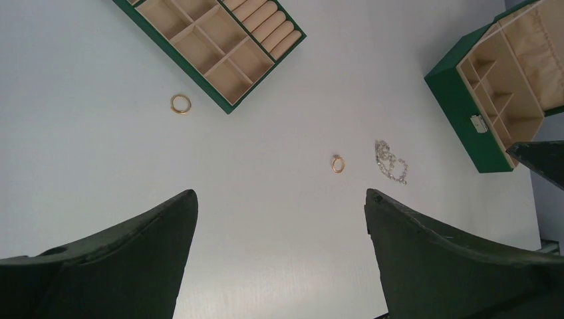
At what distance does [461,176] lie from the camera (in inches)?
21.49

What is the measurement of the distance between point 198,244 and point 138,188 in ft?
0.298

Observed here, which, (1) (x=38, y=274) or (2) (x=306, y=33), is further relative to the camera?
(2) (x=306, y=33)

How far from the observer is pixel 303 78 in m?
0.409

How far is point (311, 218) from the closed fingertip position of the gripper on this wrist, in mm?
256

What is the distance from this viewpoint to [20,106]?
27.0cm

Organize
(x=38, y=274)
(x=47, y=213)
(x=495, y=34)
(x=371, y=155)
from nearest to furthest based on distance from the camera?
(x=38, y=274), (x=47, y=213), (x=371, y=155), (x=495, y=34)

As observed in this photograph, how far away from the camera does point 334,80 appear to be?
1.420ft

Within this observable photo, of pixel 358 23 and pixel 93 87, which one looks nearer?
pixel 93 87

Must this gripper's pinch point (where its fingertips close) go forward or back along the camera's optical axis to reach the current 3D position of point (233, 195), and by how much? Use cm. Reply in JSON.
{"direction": "forward", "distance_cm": 20.1}

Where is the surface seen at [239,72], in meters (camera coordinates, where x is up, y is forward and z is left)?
(0.107, 0.347, 0.053)

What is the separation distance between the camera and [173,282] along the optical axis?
11.6 centimetres

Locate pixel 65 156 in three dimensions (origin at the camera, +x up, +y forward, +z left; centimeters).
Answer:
(0.4, 28.1, 21.7)

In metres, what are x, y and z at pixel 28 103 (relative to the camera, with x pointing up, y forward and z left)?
(0.055, 0.272, 0.245)

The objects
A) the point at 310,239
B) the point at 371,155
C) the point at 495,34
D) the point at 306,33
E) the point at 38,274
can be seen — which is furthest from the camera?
the point at 495,34

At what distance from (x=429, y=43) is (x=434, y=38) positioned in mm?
20

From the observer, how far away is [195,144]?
0.337 meters

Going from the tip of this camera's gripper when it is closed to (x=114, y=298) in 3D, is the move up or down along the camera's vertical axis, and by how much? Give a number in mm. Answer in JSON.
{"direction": "down", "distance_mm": 19}

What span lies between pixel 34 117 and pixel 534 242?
916mm

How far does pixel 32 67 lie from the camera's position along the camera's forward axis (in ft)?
0.907

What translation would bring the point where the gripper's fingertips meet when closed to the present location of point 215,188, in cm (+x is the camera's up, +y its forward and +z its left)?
(-1.6, 19.3, 7.9)

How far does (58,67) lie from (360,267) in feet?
1.466

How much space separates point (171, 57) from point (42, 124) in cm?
14.5

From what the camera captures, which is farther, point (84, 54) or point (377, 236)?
point (84, 54)

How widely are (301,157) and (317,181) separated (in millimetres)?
41

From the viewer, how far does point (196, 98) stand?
34.2 cm

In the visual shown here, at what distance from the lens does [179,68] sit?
1.104 feet
